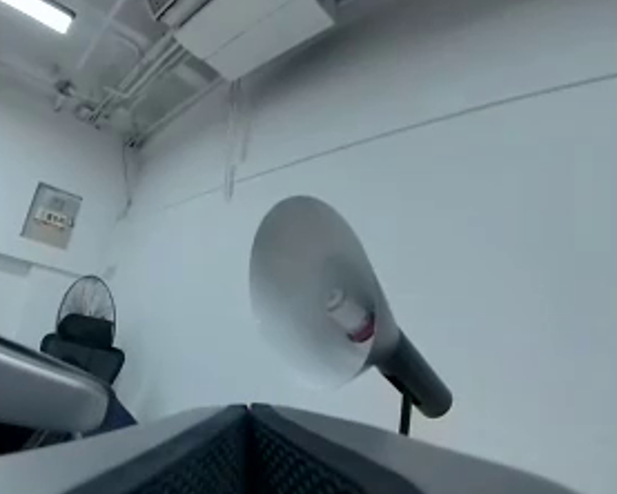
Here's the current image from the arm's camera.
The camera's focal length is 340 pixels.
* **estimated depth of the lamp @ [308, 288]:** 0.3 meters
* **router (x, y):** can't see any router
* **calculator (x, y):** not in this picture
